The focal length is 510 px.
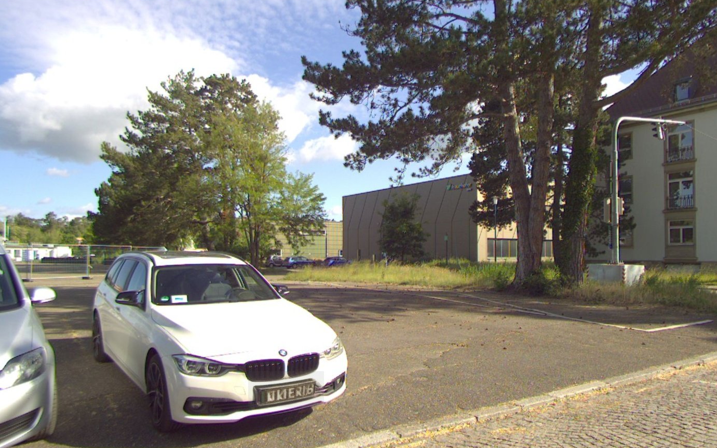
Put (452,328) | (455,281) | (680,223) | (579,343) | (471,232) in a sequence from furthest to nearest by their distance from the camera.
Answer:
(471,232), (680,223), (455,281), (452,328), (579,343)

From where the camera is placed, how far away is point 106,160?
44699 millimetres

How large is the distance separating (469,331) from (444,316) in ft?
5.94

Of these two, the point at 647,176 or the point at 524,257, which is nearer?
the point at 524,257

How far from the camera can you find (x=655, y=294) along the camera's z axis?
14202 millimetres

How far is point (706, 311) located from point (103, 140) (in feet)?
147

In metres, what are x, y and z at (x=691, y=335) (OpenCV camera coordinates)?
(5.82, 1.88, 9.08)

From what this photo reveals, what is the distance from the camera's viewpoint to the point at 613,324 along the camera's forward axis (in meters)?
10.0

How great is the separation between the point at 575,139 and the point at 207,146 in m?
32.0

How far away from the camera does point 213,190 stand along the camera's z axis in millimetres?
43522

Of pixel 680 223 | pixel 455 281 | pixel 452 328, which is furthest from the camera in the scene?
pixel 680 223

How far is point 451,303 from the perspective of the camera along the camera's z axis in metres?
12.8

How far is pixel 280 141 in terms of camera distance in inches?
1756

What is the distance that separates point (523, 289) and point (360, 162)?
23.6 feet

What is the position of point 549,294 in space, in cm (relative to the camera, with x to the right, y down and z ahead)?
(569, 201, 1537)

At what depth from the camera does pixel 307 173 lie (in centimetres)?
4257

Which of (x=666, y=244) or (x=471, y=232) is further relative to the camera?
(x=471, y=232)

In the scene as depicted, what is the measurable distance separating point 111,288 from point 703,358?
8.31 meters

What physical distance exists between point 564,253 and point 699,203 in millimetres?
28004

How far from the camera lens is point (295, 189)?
4230 centimetres

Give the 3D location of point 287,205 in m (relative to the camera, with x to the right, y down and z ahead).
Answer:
(-5.85, -1.44, 41.99)

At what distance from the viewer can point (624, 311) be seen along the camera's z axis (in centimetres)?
1196

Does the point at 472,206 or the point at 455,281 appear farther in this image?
the point at 472,206
